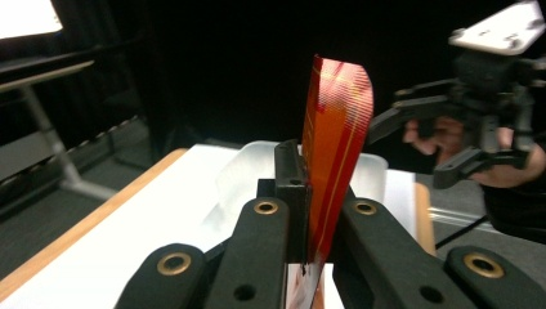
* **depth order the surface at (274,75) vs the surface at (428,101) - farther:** The surface at (274,75)
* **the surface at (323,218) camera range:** 7.4 centimeters
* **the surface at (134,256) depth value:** 41.8 centimeters
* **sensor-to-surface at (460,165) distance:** 21.8 centimeters
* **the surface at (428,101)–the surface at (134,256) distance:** 44.3 centimeters
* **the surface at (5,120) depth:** 154.3 centimeters
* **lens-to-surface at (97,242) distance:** 44.9 centimeters
